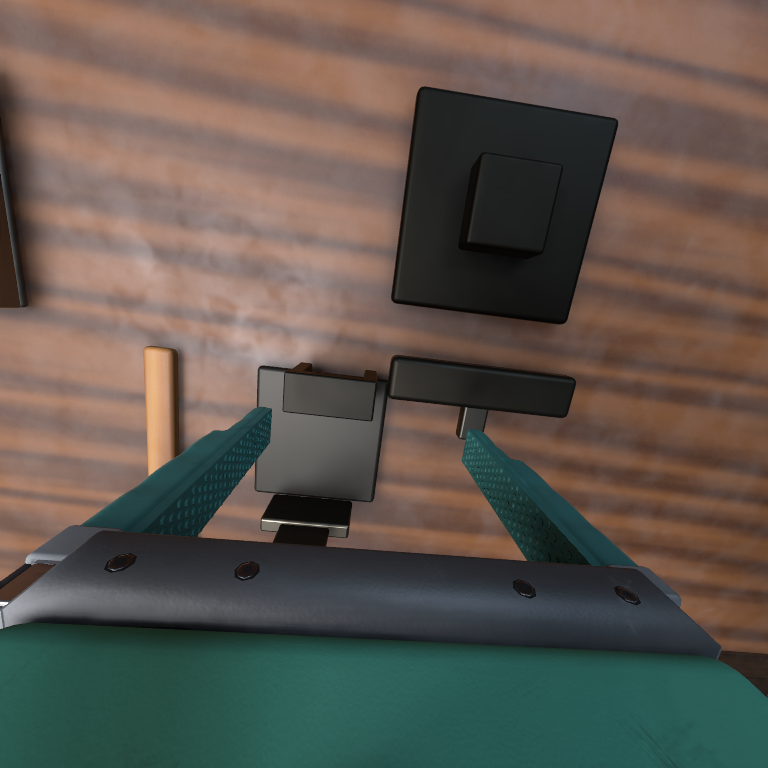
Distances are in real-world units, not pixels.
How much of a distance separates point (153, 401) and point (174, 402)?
0.019 meters

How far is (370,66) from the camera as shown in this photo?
270 mm

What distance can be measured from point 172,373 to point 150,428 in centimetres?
6.8

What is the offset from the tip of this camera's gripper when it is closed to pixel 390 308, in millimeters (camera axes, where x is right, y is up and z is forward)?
(16, 113, 115)

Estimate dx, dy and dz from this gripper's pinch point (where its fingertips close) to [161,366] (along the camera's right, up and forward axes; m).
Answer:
(-0.218, 0.052, 0.110)

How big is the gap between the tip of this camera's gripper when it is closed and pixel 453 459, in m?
0.191

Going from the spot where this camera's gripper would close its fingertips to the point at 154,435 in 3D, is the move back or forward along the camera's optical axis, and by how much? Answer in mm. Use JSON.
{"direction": "forward", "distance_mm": 127}

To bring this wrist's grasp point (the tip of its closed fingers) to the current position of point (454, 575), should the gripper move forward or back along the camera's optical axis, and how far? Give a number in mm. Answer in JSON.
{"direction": "back", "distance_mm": 137}

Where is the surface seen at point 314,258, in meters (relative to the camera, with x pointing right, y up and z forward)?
(-0.069, 0.125, 0.306)

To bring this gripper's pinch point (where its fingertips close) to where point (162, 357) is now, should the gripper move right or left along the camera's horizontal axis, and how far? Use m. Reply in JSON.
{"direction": "left", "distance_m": 0.216}

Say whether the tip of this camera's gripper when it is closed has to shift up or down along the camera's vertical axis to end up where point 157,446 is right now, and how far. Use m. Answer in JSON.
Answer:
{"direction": "down", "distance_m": 0.034}

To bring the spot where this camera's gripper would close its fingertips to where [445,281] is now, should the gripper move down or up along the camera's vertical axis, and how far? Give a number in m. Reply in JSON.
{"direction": "up", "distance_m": 0.133}

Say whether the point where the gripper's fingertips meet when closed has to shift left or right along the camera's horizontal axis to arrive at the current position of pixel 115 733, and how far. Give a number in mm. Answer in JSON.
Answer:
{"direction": "left", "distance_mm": 23}

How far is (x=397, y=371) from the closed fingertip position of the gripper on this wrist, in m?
0.081

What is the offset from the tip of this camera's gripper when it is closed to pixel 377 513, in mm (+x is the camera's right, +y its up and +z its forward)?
(1, -125, 173)

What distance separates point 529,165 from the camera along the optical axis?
0.247 m

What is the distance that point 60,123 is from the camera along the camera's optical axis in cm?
27.4

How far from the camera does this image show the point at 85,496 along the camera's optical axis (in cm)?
36.4

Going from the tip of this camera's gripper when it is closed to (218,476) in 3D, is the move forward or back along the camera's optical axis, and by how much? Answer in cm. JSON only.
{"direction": "back", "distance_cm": 7.9}

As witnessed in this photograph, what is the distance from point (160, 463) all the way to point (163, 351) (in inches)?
4.98
